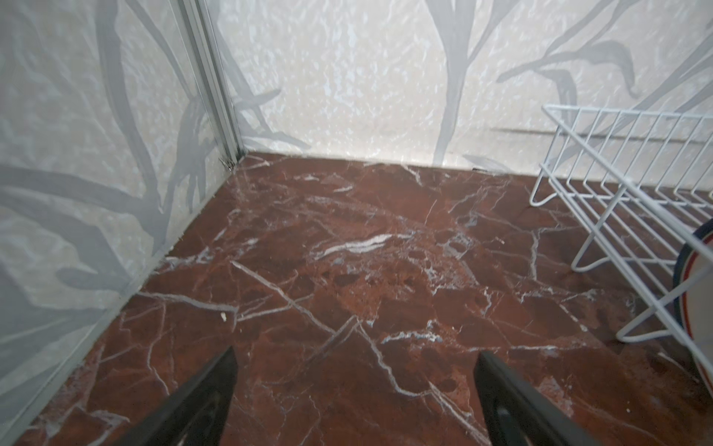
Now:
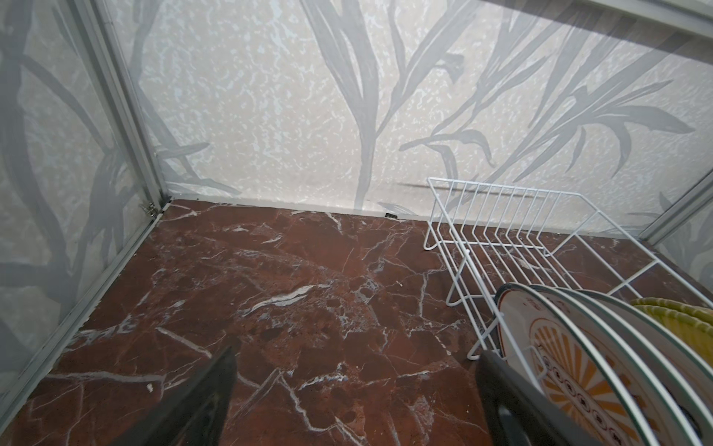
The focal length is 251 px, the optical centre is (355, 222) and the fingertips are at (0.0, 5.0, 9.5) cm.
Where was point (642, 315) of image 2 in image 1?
out of view
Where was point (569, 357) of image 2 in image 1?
out of view
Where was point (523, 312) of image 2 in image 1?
out of view
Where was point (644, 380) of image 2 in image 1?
out of view
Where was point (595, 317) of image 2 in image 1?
out of view
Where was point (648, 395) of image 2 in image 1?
out of view
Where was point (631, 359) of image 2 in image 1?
out of view
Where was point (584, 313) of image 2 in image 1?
out of view
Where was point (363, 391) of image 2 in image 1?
[464, 357]
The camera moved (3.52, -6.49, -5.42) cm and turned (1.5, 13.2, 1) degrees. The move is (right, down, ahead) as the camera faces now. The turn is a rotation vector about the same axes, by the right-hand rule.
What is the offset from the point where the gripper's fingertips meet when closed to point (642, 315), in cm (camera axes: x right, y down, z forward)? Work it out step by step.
Match in image 1: out of view, so can't triangulate
Depth by eye ≈ 19.4 cm
Right of the camera ≈ 22.3 cm
Down from the camera ≈ 6.8 cm
From the fingertips = (right, down, depth) − fingertips = (22.3, 6.8, 19.4) − (0.0, 5.0, 9.5) = (22.3, 1.8, 9.9) cm
If I closed now, would that point be between the fingertips? no
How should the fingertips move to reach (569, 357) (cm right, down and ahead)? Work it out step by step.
Match in image 1: out of view, so can't triangulate
Depth by eye ≈ 20.3 cm
Right of the camera ≈ 17.4 cm
Down from the camera ≈ 10.3 cm
From the fingertips = (right, down, depth) − fingertips = (17.4, 10.3, 20.3) − (0.0, 5.0, 9.5) = (17.4, 5.3, 10.8) cm
If I closed now, would that point be between the fingertips? no
